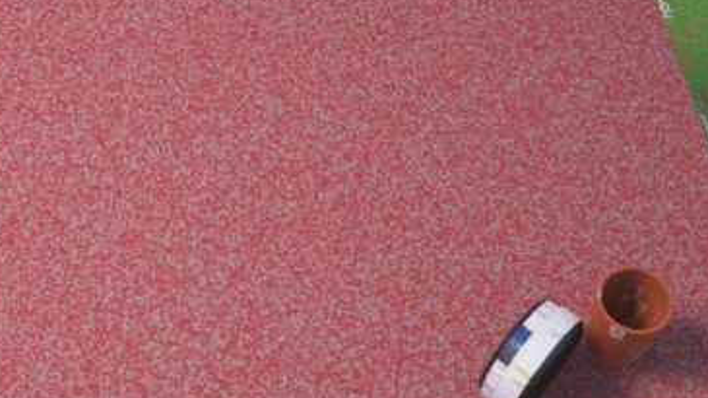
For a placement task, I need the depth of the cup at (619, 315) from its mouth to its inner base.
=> Around 7cm.
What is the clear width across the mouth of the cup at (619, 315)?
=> Around 5cm.
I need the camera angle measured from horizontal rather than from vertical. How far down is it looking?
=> Around 58 deg.
